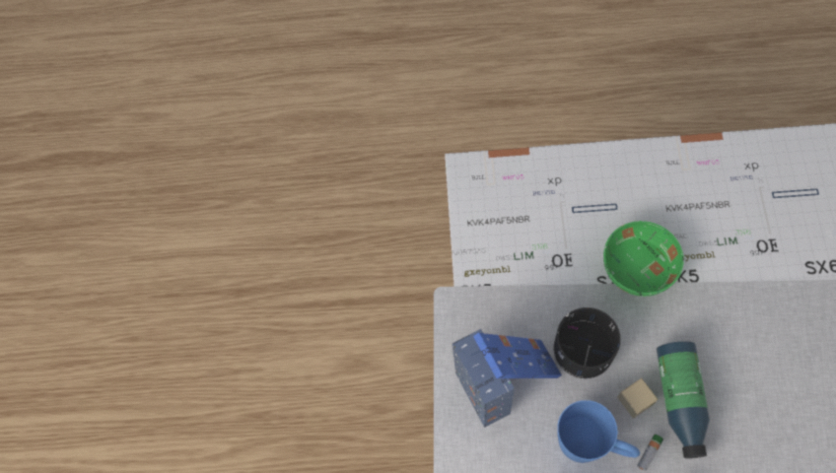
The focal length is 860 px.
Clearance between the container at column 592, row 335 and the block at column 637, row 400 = 0.038 m
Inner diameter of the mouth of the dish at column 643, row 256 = 0.108 m
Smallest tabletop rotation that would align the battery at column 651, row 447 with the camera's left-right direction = 56 deg
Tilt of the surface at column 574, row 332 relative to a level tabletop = 0 deg
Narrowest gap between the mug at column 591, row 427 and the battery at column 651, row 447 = 0.018 m
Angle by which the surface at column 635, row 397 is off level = 0 deg
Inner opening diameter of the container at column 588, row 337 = 0.081 m
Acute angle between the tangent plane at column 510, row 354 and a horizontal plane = 63 deg
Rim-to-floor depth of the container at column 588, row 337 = 0.056 m
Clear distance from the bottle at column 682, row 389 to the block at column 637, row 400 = 0.011 m
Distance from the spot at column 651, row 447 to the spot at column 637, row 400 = 0.065 m
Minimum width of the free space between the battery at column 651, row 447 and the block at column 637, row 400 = 0.032 m
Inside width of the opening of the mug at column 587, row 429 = 0.074 m
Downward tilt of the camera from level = 67 deg
